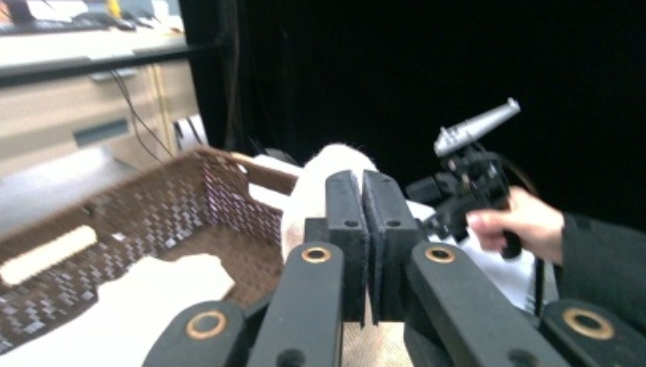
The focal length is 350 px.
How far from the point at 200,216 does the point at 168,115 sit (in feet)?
4.562

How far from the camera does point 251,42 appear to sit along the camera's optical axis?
5.059ft

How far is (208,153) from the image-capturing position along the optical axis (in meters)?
0.444

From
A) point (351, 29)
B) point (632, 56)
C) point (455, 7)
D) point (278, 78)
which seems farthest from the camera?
point (278, 78)

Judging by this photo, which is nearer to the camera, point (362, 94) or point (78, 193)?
point (362, 94)

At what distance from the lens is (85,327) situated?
33.0 cm

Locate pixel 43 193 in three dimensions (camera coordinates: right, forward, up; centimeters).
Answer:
(-136.7, 167.9, -5.0)

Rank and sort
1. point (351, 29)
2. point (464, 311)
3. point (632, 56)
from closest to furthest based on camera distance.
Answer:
point (464, 311)
point (632, 56)
point (351, 29)

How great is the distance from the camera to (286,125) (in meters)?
1.696

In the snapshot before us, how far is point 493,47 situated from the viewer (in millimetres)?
1004

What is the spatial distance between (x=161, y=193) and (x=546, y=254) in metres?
0.437

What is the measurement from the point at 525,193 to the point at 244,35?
1.378 metres

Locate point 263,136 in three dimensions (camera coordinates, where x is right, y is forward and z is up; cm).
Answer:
(-29.7, 173.9, 23.7)

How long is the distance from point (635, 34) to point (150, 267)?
109.8cm

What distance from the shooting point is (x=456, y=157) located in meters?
0.364

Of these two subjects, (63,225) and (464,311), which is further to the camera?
(63,225)

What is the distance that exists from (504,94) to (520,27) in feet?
0.614

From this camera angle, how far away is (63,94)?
1290 mm

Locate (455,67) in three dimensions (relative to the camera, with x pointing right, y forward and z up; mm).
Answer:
(423, 1100, 370)

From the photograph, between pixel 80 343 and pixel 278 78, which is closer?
pixel 80 343

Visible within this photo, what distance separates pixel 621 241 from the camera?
0.311 metres

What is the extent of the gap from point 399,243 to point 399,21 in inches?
48.85

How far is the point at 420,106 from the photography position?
4.039 feet
